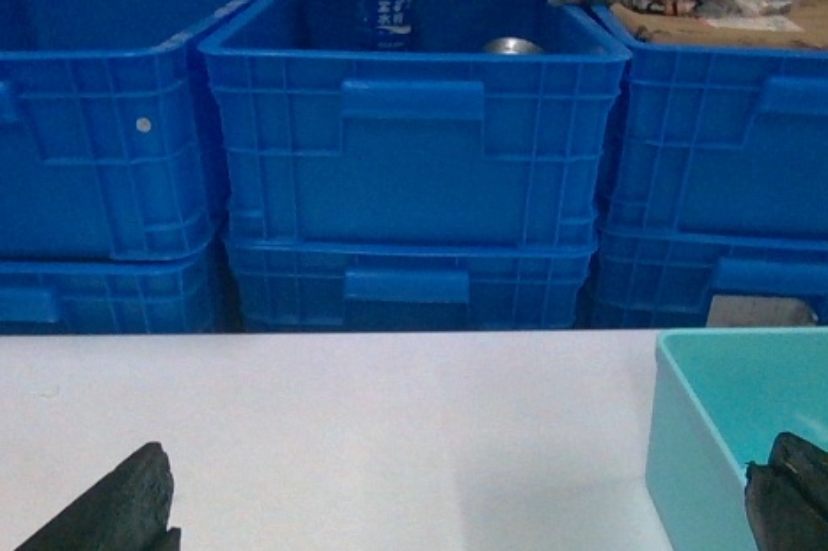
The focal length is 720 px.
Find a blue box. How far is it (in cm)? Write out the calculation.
Position in the image: (440, 144)
Opposite edges: (221, 107), (607, 113)
Span in the image = √((607 - 221)² + (113 - 107)²) = 386 px
Real span ≈ 29.0 cm
Depth = focal length × real span / span in the image = 720 × 29.0 / 386 = 54.1 cm
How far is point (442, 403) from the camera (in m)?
0.505
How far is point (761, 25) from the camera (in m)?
0.701
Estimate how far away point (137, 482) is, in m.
0.090
